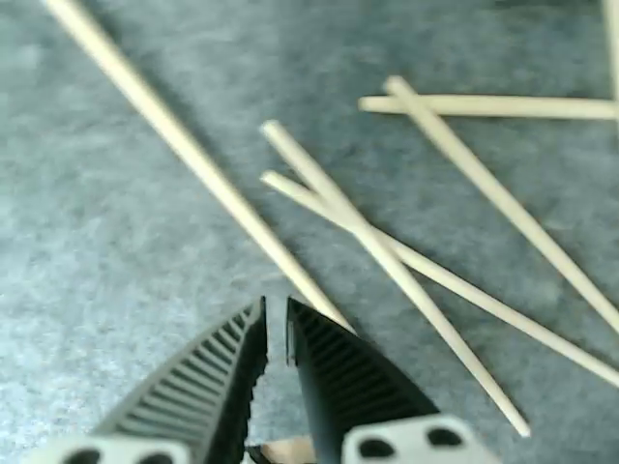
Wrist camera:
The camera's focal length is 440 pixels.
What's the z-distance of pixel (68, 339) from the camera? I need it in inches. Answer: 7.6
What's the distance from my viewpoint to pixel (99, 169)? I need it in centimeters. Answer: 14.6
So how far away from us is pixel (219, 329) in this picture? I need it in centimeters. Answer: 10.9
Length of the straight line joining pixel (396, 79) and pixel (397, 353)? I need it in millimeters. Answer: 125
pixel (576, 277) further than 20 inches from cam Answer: No.
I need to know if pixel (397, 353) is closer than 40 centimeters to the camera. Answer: Yes.
